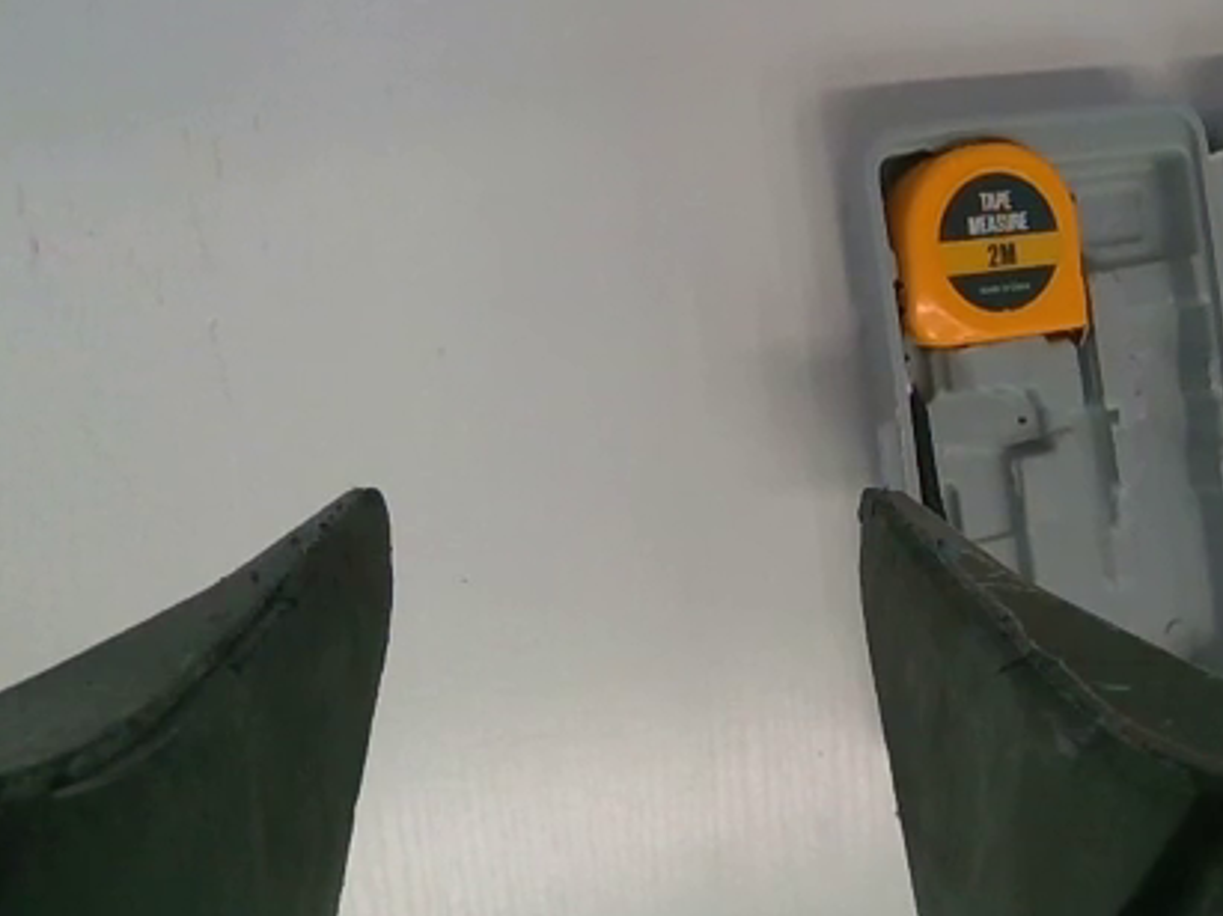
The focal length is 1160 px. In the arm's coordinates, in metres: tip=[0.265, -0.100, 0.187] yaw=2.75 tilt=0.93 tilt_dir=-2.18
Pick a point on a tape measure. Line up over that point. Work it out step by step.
Tape measure: pixel (983, 224)
Spot straight below the gripper: (454, 457)
Offset right in the picture ≈ 0.149 m
Offset up in the picture ≈ 0.066 m
Picture right, in the arm's axes = (cos(yaw), sin(yaw)) = (cos(2.75), sin(2.75)) = (-0.924, 0.382)
Picture up, in the arm's axes = (-sin(yaw), cos(yaw)) = (-0.382, -0.924)
Move = offset right * picture right + offset up * picture up = 0.149 * (-0.924, 0.382) + 0.066 * (-0.382, -0.924) = (-0.163, -0.004) m
Target = tip + move = (0.265, -0.100) + (-0.163, -0.004) = (0.102, -0.104) m
Length of the move = sqrt((-0.163)^2 + (-0.004)^2) = 0.163 m
Lined up before the move (within 0.02 m)? 0.163 >= 0.02, so no
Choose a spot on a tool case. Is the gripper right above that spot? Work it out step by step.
Tool case: pixel (1129, 462)
Spot straight below the gripper: (454, 457)
Offset right in the picture ≈ 0.210 m
Offset up in the picture ≈ -0.005 m
Picture right, in the arm's axes = (cos(yaw), sin(yaw)) = (cos(2.75), sin(2.75)) = (-0.924, 0.382)
Picture up, in the arm's axes = (-sin(yaw), cos(yaw)) = (-0.382, -0.924)
Move = offset right * picture right + offset up * picture up = 0.210 * (-0.924, 0.382) + (-0.005) * (-0.382, -0.924) = (-0.192, 0.085) m
Target = tip + move = (0.265, -0.100) + (-0.192, 0.085) = (0.073, -0.015) m
Length of the move = sqrt((-0.192)^2 + 0.085^2) = 0.210 m
Lined up (within 0.02 m)? 0.210 >= 0.02, so no
